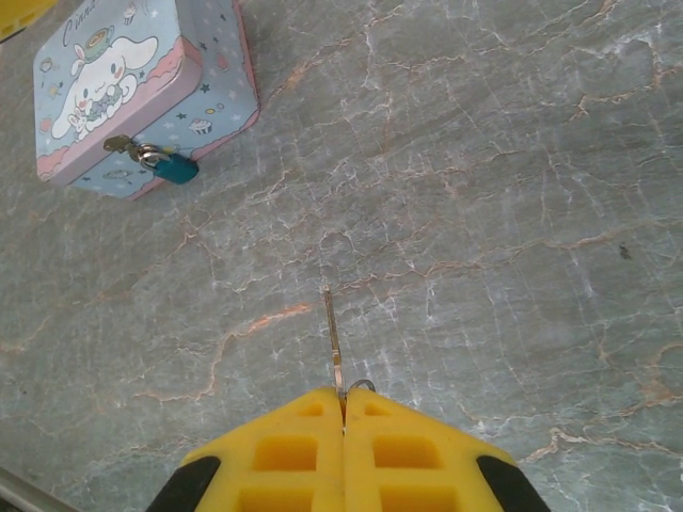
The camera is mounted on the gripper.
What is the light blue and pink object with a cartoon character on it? It is a decorated box with a hinged-looking lid and a lock on its front.
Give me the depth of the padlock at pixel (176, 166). 13.0 inches or so.
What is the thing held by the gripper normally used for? It looks like a small key, which is normally used to open a lock.
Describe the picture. A yellow gripper holds a small key over a grey-green marbled surface, with a locked blue and pink cartoon box at the upper left.
